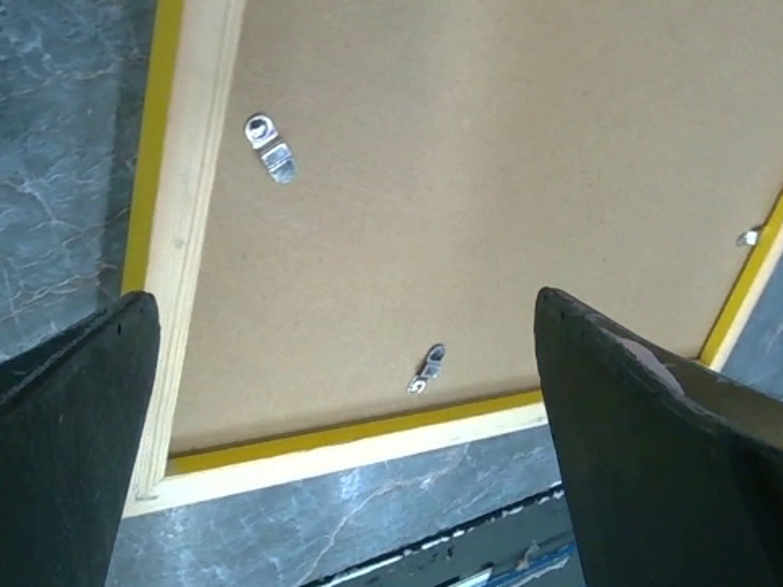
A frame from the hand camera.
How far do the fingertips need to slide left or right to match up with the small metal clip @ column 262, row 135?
2.3 centimeters left
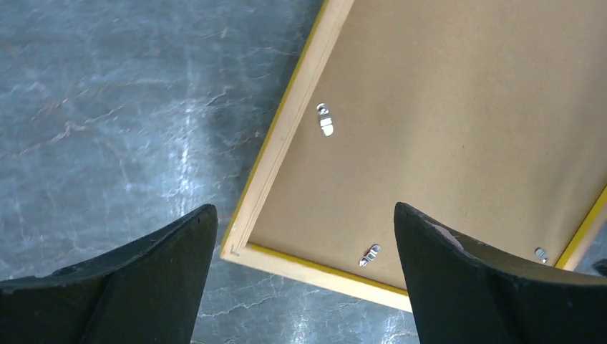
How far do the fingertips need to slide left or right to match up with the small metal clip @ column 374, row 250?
5.8 centimeters right
